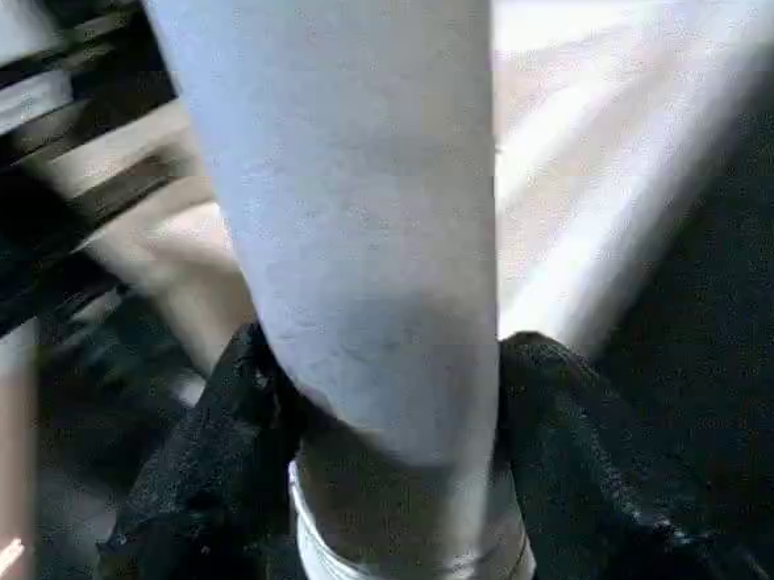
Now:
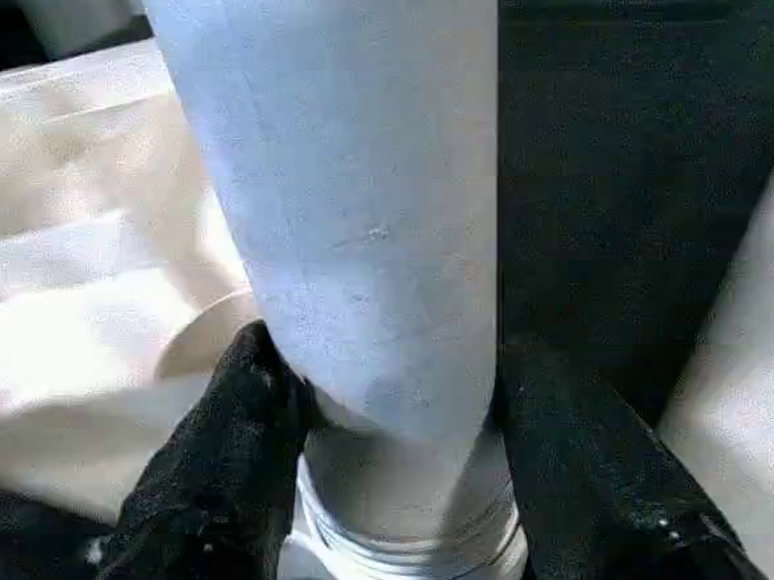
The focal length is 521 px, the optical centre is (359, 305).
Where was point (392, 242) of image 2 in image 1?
moved
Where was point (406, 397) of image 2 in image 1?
moved
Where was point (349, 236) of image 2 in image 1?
moved
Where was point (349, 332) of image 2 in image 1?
moved
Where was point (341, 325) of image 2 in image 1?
moved
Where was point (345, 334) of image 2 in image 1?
moved
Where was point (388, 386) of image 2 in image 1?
moved
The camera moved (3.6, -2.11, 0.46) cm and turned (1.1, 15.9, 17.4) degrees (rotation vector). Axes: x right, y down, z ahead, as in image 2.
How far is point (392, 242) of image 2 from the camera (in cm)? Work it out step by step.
In image 1: it moved, so can't triangulate
Estimated depth ≈ 6.9 cm
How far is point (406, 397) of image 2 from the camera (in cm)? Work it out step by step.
In image 1: it moved, so can't triangulate
Estimated depth ≈ 8.2 cm
